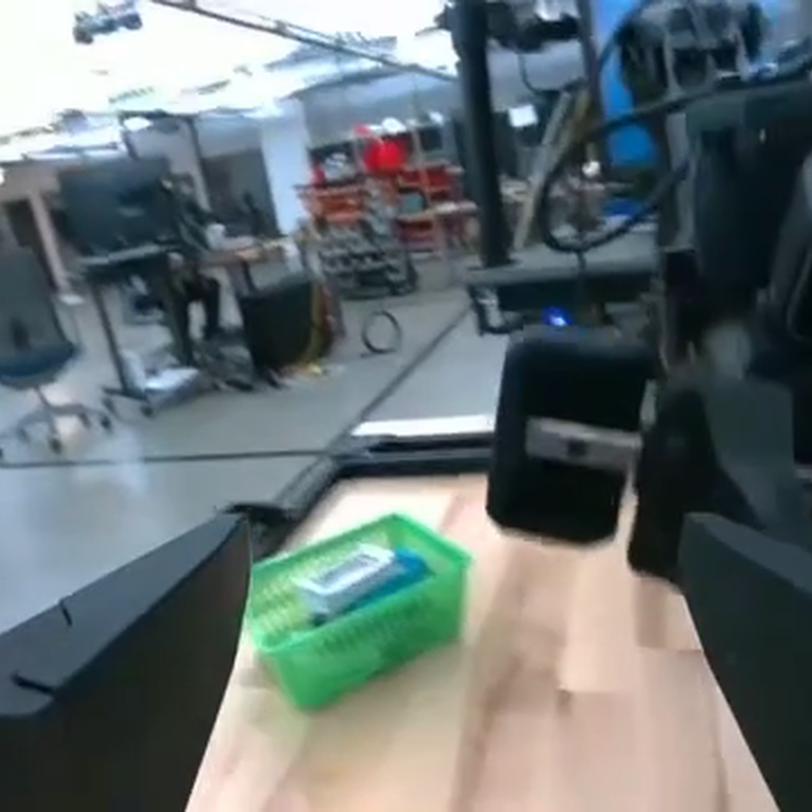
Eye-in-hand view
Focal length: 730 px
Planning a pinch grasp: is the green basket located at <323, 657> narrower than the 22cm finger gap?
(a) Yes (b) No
a
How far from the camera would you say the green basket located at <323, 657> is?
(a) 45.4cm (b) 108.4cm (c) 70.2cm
a
